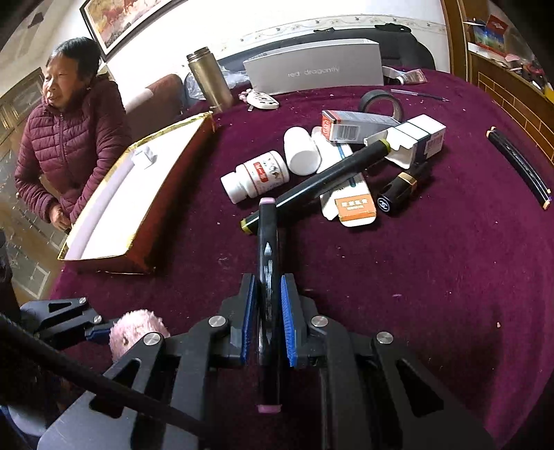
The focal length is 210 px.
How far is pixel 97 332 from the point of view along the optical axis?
10.0 centimetres

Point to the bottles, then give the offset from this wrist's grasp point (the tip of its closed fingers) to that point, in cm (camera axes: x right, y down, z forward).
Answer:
(256, 176), offset (-1.0, -8.3, 6.4)

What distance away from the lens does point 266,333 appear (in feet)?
0.36

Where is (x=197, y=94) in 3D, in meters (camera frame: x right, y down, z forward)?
(-0.218, -0.416, 0.548)

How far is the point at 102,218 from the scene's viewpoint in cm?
31.5

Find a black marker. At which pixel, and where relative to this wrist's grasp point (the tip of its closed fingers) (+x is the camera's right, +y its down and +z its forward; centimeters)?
[267,249], offset (-0.1, -2.2, 0.9)

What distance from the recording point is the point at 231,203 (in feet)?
0.73

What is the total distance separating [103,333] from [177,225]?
0.15 metres

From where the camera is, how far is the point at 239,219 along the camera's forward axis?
204 mm

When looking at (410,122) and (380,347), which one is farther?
(410,122)

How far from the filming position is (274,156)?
0.642ft

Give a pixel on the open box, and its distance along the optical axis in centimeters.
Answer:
(114, 207), 32.2 centimeters

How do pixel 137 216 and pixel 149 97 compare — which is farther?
pixel 149 97

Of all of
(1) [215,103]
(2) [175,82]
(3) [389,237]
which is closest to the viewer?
(3) [389,237]

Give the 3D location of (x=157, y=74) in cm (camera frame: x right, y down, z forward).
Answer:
(-102.4, -142.5, 141.7)

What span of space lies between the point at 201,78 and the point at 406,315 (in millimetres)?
549

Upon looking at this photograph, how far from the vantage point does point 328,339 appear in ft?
0.22

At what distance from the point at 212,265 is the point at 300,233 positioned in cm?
8.0

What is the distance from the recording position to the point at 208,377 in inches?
2.01

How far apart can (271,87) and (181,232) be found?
373 mm
